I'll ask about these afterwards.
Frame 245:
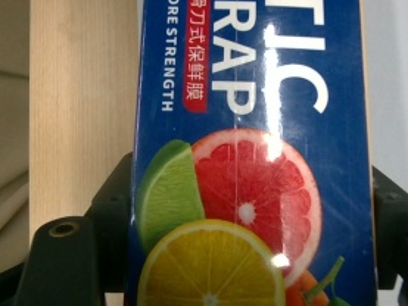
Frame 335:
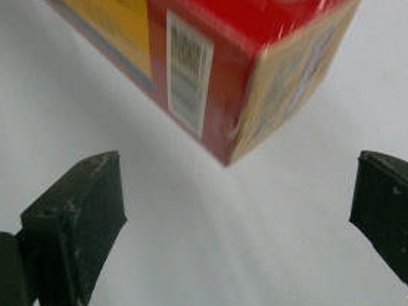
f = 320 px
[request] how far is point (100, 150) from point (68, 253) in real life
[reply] 164 mm.
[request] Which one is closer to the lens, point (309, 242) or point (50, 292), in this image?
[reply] Point (50, 292).
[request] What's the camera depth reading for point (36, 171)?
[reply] 216 mm.
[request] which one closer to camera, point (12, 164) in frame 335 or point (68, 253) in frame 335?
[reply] Point (68, 253) in frame 335.
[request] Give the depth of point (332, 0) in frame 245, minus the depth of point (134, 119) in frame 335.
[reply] -166 mm.
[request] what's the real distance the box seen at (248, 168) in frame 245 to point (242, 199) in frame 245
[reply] 7 mm.
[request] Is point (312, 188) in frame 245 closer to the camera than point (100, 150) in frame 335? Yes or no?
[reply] Yes.
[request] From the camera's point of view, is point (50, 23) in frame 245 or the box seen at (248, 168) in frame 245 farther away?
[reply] Point (50, 23) in frame 245.
